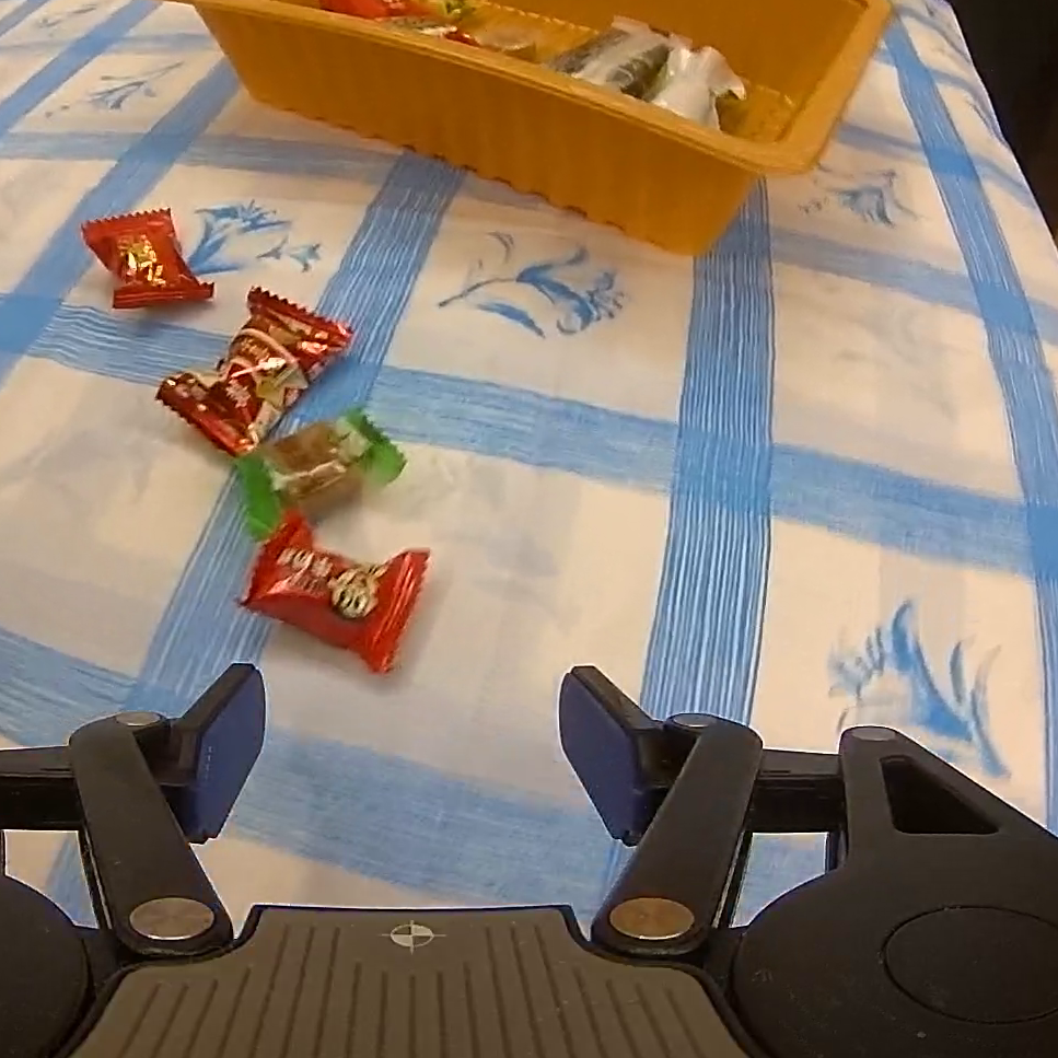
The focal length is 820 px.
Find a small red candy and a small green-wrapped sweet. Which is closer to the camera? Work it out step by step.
Small red candy: pixel (355, 606), depth: about 18.3 cm
Small green-wrapped sweet: pixel (324, 463), depth: about 20.6 cm
Compare the depths: 18.3 < 20.6
Closer to the camera: small red candy
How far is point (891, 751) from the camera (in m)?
0.08
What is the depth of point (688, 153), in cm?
22.1
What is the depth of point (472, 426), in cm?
22.9
